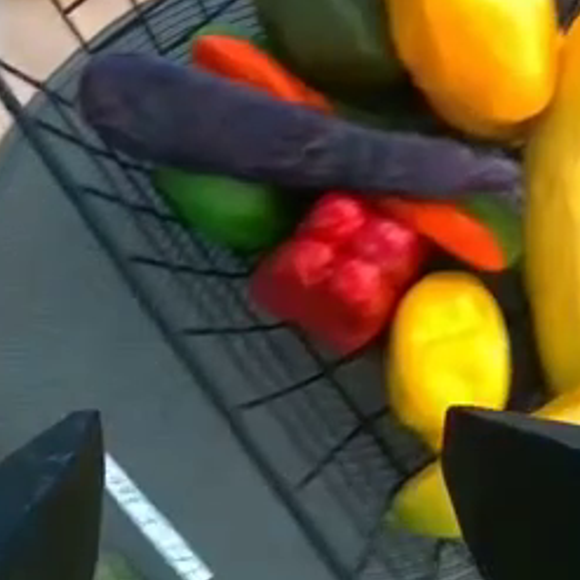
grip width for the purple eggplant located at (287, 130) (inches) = 1
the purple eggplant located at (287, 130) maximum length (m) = 0.14
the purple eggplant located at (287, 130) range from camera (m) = 0.27
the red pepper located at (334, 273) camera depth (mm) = 278
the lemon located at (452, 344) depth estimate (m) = 0.29
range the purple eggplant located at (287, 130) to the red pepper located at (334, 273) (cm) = 5
